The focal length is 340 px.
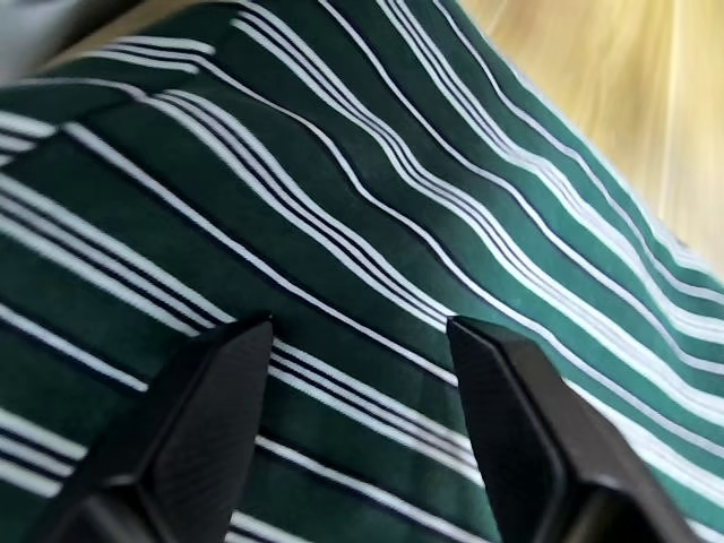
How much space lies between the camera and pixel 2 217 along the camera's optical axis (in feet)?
0.256

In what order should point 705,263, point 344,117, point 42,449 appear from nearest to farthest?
point 42,449 → point 344,117 → point 705,263

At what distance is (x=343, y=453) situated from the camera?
0.309ft

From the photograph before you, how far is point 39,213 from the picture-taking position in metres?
0.081

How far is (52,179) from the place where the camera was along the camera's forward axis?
0.272ft

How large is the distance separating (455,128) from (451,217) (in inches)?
1.70

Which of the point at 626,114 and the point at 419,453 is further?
the point at 626,114

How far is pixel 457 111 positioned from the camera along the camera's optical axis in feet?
0.474

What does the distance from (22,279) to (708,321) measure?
0.278m

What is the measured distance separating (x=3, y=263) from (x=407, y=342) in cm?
10.4

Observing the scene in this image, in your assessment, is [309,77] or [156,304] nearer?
[156,304]

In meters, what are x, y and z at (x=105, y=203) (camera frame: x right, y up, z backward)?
(-0.064, 0.022, -0.086)

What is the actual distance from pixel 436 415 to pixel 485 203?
8.4cm

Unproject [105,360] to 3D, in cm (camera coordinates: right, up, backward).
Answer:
(-6.0, -1.6, -8.0)

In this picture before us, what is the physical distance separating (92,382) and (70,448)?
0.015 metres

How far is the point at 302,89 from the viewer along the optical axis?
11.7cm

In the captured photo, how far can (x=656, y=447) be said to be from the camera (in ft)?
0.469

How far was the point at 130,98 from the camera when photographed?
9.4 centimetres

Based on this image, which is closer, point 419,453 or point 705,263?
point 419,453

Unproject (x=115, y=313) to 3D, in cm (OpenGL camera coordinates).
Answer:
(-5.9, -0.5, -8.2)

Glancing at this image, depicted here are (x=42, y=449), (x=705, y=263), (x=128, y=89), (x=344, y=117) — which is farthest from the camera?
(x=705, y=263)

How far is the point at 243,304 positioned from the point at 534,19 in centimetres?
22.8

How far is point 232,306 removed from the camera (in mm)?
94
